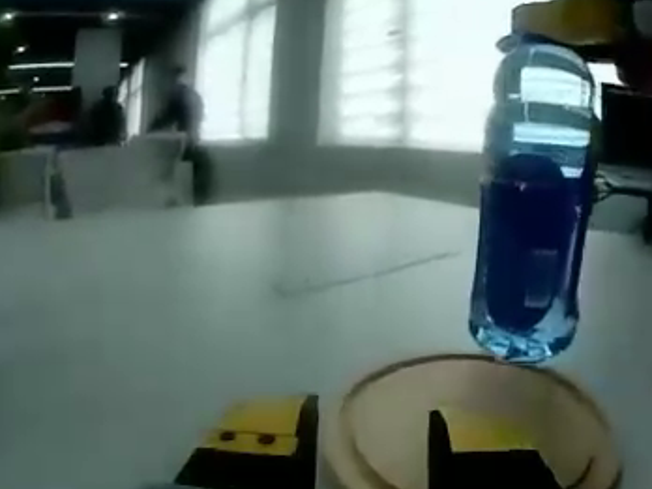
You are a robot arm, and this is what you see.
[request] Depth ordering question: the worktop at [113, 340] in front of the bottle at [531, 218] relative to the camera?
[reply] No.
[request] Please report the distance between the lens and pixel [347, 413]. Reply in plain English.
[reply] The camera is 20.5 cm from pixel [347, 413].
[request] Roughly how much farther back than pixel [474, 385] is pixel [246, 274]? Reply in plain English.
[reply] Close to 27.2 cm.
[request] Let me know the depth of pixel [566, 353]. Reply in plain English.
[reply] About 28.5 cm from the camera.
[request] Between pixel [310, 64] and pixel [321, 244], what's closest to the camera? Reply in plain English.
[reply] Pixel [321, 244] is nearer.
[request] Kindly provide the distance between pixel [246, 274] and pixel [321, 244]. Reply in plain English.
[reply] Estimated: 19.2 cm.
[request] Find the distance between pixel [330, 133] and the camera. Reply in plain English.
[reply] I'd estimate 226.9 cm.
